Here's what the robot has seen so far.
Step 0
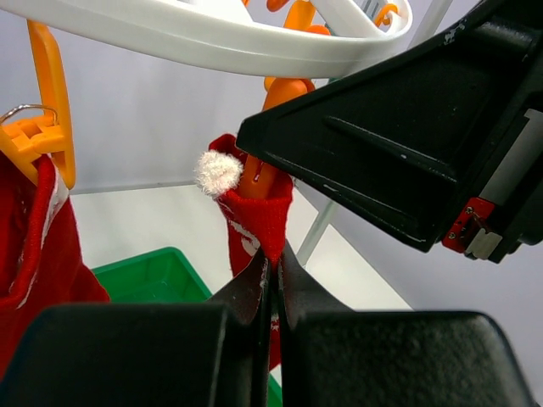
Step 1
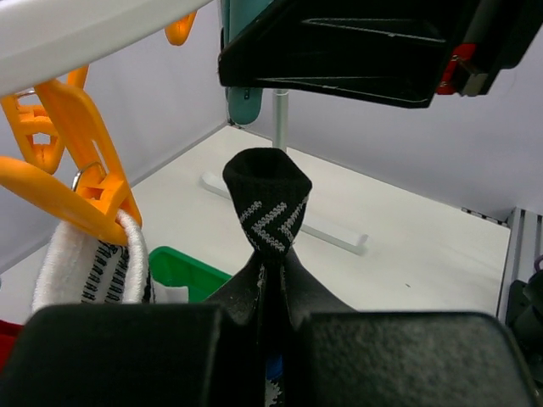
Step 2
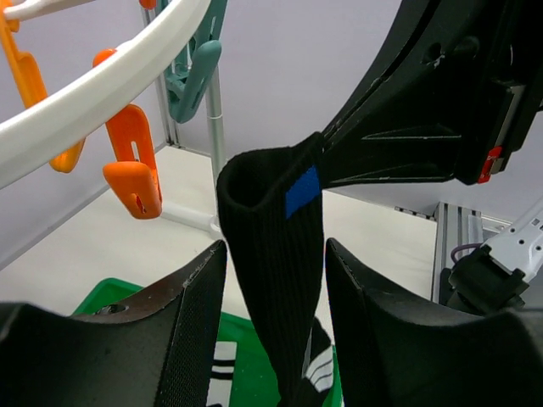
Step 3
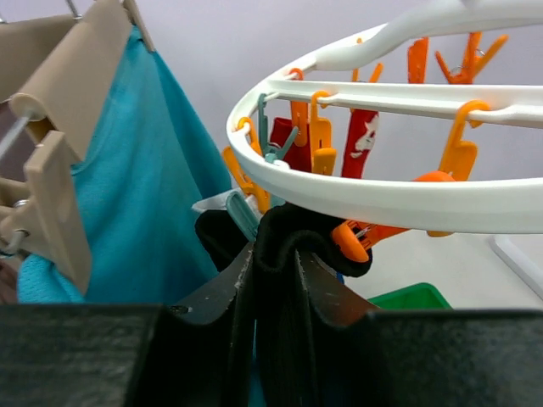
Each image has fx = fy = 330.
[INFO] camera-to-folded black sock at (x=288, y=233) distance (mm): 140
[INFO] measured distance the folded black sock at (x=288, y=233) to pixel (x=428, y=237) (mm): 649
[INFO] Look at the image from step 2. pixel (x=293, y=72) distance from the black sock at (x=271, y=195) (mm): 649
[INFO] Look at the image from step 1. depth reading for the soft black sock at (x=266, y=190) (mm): 108
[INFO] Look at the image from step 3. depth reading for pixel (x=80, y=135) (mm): 125
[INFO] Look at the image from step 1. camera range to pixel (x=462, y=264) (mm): 576
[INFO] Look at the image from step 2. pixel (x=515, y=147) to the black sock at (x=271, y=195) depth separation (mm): 27
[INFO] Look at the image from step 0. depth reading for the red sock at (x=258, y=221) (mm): 121
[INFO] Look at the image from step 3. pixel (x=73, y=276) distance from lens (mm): 107
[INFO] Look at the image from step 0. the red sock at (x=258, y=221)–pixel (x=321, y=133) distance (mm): 39
